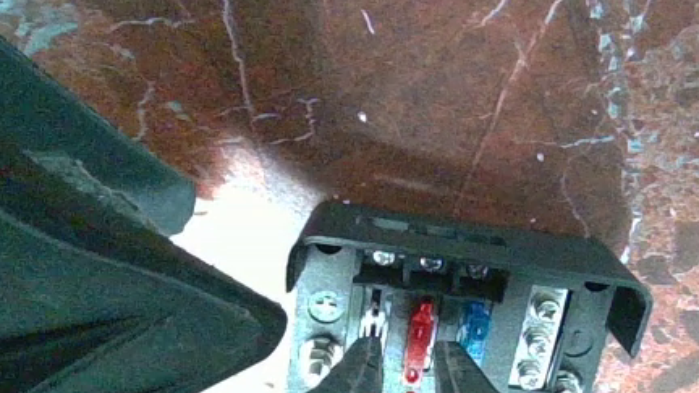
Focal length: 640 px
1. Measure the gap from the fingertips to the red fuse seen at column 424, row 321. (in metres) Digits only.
0.015
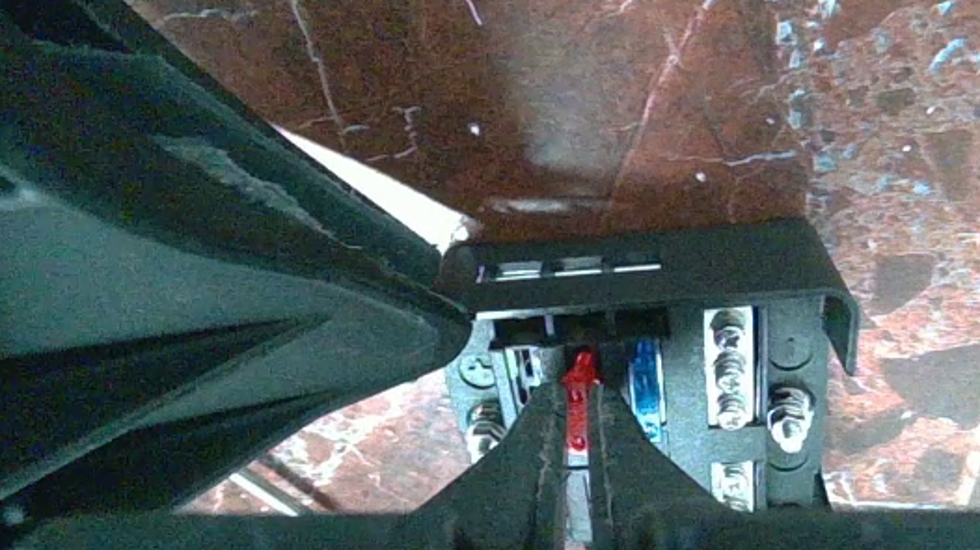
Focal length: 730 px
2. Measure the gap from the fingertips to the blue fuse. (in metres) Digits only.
0.019
